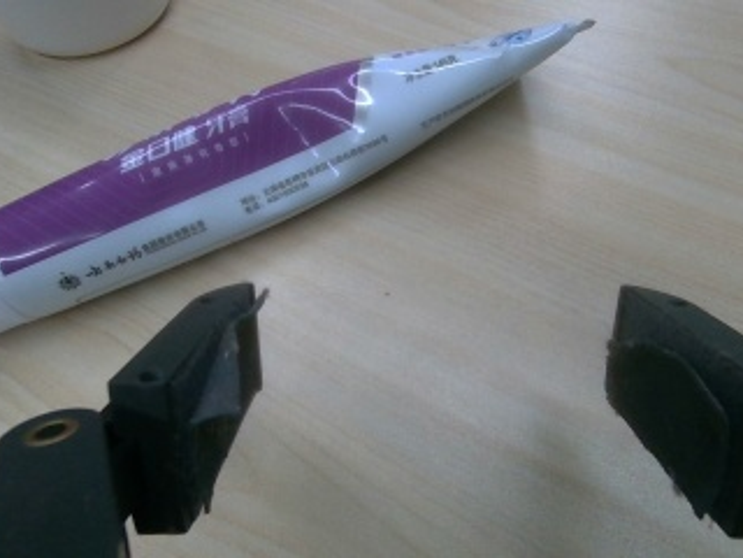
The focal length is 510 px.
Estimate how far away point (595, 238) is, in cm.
15.0
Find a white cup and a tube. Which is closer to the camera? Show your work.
White cup: pixel (63, 29), depth ≈ 18.9 cm
Tube: pixel (256, 159), depth ≈ 14.2 cm
Compare the depths: 14.2 < 18.9
Answer: tube
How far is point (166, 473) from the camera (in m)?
0.065
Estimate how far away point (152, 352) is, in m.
0.071
